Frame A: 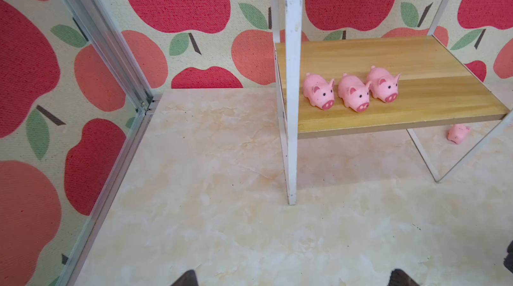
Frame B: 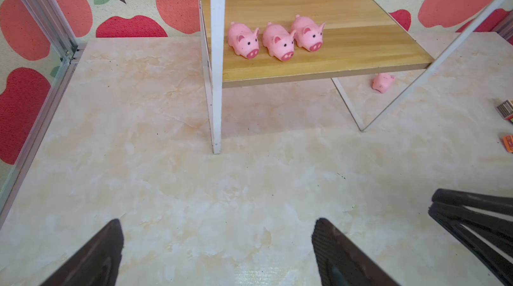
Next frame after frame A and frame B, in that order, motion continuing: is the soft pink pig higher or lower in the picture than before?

Higher.

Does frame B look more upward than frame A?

No.

